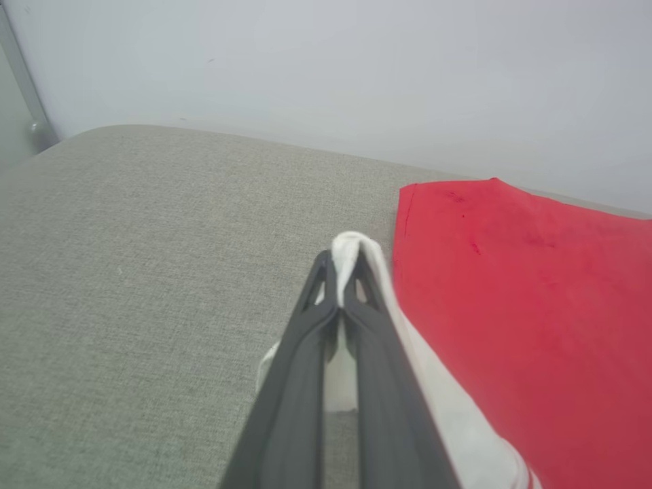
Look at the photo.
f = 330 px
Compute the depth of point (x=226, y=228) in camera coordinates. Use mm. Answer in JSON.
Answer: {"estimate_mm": 289}
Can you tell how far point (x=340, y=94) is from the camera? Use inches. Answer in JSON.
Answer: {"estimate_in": 21}
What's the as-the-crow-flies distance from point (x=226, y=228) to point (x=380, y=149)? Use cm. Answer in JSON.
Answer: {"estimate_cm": 39}
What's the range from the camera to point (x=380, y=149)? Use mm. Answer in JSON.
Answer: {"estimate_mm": 595}
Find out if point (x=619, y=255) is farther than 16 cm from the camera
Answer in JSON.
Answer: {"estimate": true}
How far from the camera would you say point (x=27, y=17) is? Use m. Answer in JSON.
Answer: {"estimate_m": 0.54}
